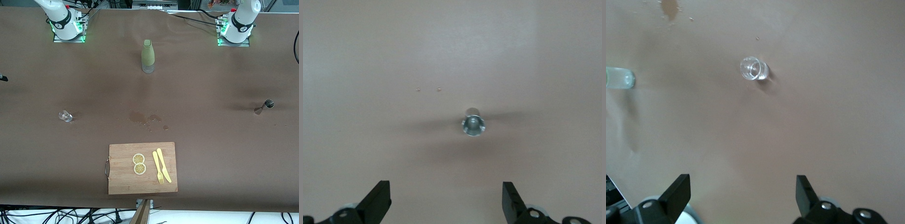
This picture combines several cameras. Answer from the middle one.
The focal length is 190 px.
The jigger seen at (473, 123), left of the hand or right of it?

Right.

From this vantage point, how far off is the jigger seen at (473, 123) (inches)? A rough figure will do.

17 inches.

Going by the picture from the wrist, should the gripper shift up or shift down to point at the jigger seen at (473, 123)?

Up.

